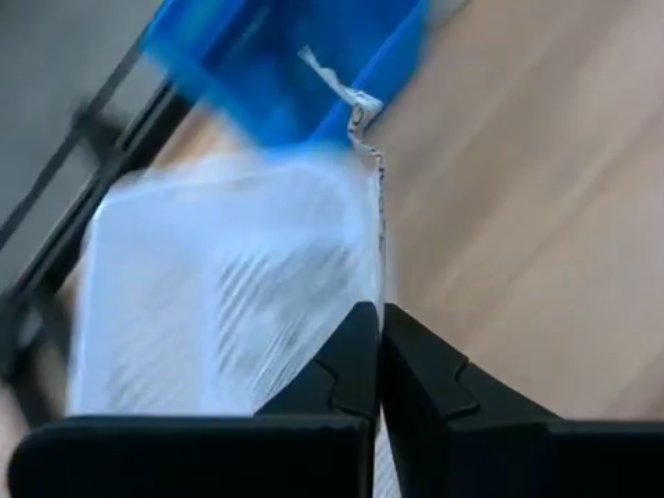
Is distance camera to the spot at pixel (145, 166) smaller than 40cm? yes
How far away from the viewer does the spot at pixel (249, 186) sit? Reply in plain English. Roughly 21.4cm.
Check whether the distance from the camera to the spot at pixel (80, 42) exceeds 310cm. no
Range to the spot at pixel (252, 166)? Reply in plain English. 20.3cm from the camera.
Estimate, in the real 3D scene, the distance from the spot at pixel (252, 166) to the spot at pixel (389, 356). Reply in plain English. They're about 13.9cm apart.
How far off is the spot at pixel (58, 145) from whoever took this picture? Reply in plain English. The depth is 173.8cm.
